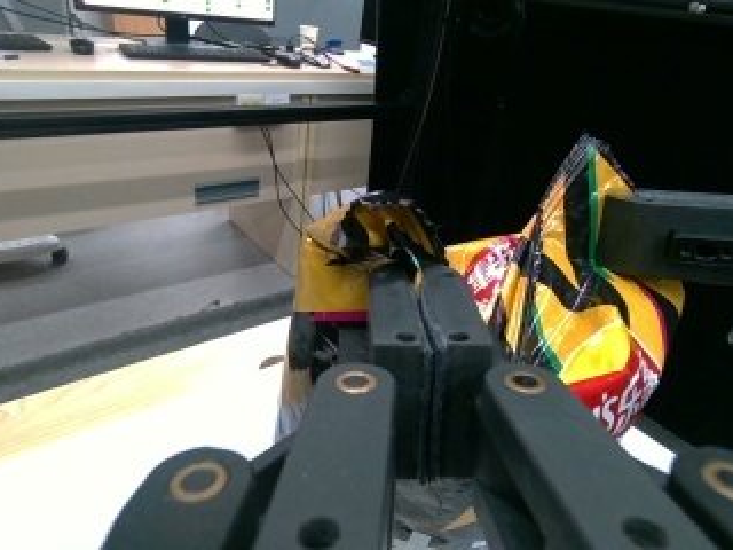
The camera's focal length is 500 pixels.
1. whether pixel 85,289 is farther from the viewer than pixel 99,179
yes
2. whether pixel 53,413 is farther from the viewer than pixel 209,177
no
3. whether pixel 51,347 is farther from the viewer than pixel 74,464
yes
